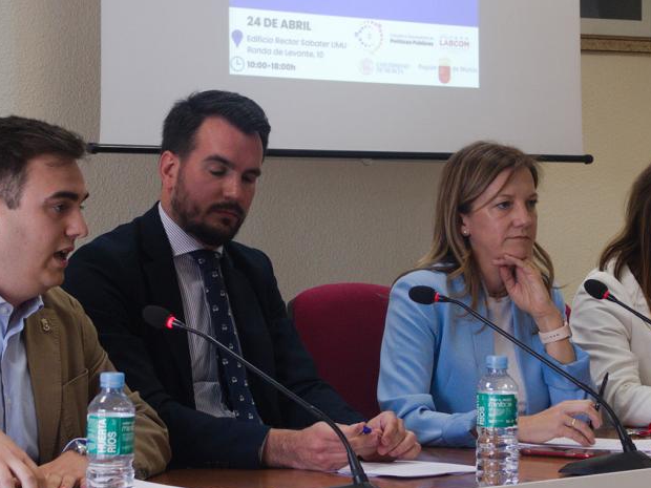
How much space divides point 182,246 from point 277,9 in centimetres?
114

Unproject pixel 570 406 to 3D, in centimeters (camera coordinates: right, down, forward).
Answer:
(44, 29, 235)

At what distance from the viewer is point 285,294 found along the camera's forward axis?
383 centimetres

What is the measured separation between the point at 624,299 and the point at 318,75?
44.3 inches

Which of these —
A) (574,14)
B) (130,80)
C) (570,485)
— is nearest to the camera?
(570,485)

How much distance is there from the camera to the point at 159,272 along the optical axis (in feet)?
8.53

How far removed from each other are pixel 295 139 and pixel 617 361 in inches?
45.6

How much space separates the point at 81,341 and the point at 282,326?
0.69 m

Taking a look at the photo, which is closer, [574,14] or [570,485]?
[570,485]

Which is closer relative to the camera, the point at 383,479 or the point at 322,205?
the point at 383,479

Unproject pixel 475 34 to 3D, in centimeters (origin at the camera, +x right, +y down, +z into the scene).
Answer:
(44, -62, 387)

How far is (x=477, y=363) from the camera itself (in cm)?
273

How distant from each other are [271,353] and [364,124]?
1.17m

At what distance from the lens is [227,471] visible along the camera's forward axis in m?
2.22

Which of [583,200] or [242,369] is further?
[583,200]

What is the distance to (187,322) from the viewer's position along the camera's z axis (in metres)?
2.64

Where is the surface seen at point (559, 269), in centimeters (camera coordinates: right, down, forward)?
(80, 9, 449)

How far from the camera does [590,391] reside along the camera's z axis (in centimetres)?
208

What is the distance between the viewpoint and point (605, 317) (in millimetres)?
2988

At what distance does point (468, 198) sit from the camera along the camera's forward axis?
2.82m

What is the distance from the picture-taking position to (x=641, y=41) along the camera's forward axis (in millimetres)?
4679

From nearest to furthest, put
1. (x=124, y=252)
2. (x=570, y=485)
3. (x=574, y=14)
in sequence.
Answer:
(x=570, y=485) → (x=124, y=252) → (x=574, y=14)

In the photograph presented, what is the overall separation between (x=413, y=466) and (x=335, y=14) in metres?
1.84
